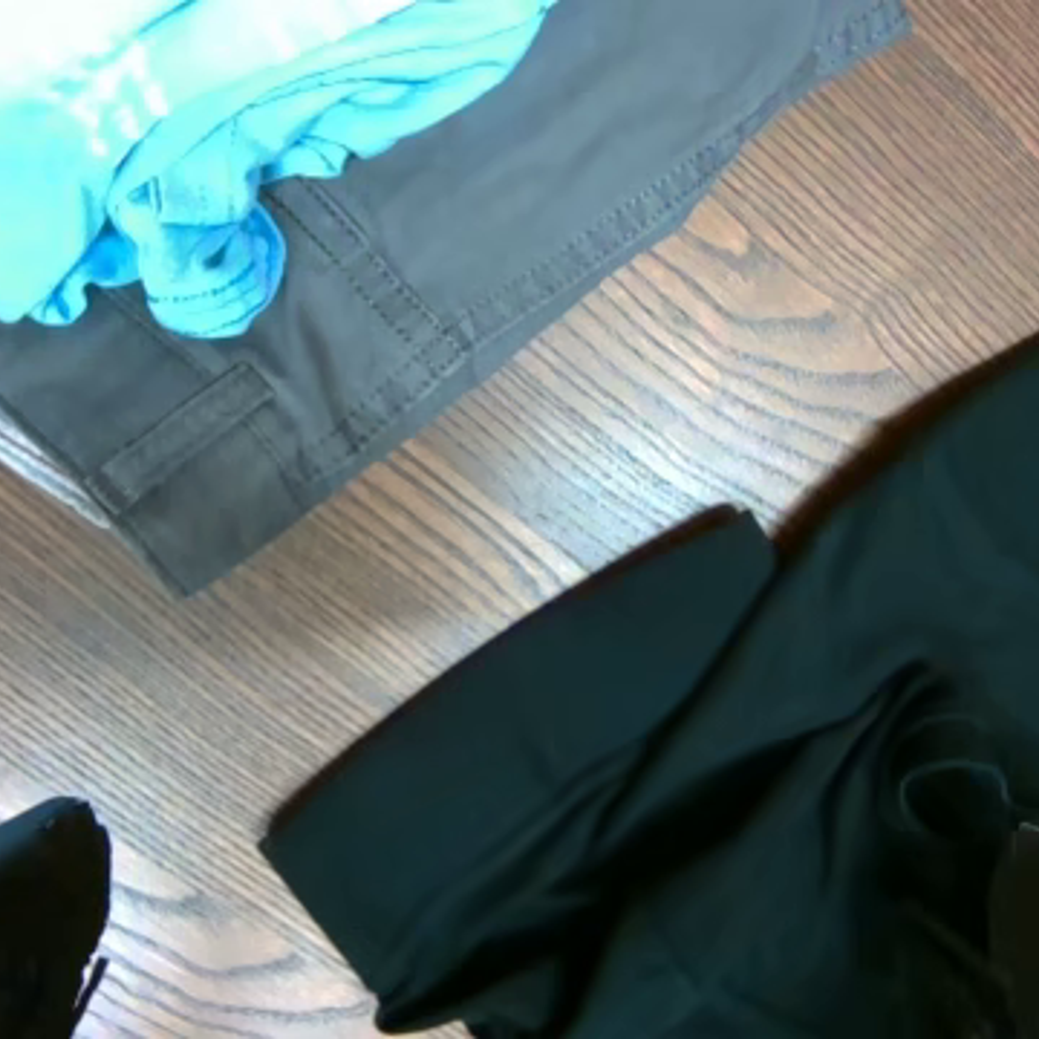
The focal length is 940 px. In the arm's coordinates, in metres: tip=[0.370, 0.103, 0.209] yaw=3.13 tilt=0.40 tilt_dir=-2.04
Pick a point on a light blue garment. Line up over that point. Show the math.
Light blue garment: pixel (44, 139)
Going straight down, the gripper lands at: (434, 560)
Gap right in the image: about -0.088 m
Gap up in the image: about 0.104 m
Image right, in the arm's axes = (cos(yaw), sin(yaw)) = (cos(3.13), sin(3.13)) = (-1.000, 0.012)
Image up, in the arm's axes = (-sin(yaw), cos(yaw)) = (-0.012, -1.000)
Move = gap right * image right + gap up * image up = -0.088 * (-1.000, 0.012) + 0.104 * (-0.012, -1.000) = (0.087, -0.105) m
Goal = tip + move = (0.370, 0.103) + (0.087, -0.105) = (0.457, -0.002) m
Distance to move = sqrt(0.087^2 + (-0.105)^2) = 0.136 m
Lined up already (within 0.02 m)? 0.136 >= 0.02, so no
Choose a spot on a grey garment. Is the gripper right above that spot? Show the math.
Grey garment: pixel (460, 235)
Going straight down, the gripper lands at: (434, 560)
Gap right in the image: about 0.003 m
Gap up in the image: about 0.091 m
Image right, in the arm's axes = (cos(yaw), sin(yaw)) = (cos(3.13), sin(3.13)) = (-1.000, 0.012)
Image up, in the arm's axes = (-sin(yaw), cos(yaw)) = (-0.012, -1.000)
Move = gap right * image right + gap up * image up = 0.003 * (-1.000, 0.012) + 0.091 * (-0.012, -1.000) = (-0.004, -0.091) m
Goal = tip + move = (0.370, 0.103) + (-0.004, -0.091) = (0.366, 0.012) m
Distance to move = sqrt((-0.004)^2 + (-0.091)^2) = 0.091 m
Lined up (within 0.02 m)? 0.091 >= 0.02, so no
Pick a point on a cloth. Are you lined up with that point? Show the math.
Cloth: pixel (633, 881)
Going straight down, the gripper lands at: (434, 560)
Gap right in the image: about 0.064 m
Gap up in the image: about -0.106 m
Image right, in the arm's axes = (cos(yaw), sin(yaw)) = (cos(3.13), sin(3.13)) = (-1.000, 0.012)
Image up, in the arm's axes = (-sin(yaw), cos(yaw)) = (-0.012, -1.000)
Move = gap right * image right + gap up * image up = 0.064 * (-1.000, 0.012) + (-0.106) * (-0.012, -1.000) = (-0.063, 0.107) m
Goal = tip + move = (0.370, 0.103) + (-0.063, 0.107) = (0.307, 0.210) m
Distance to move = sqrt((-0.063)^2 + 0.107^2) = 0.124 m
Lined up (within 0.02 m)? 0.124 >= 0.02, so no
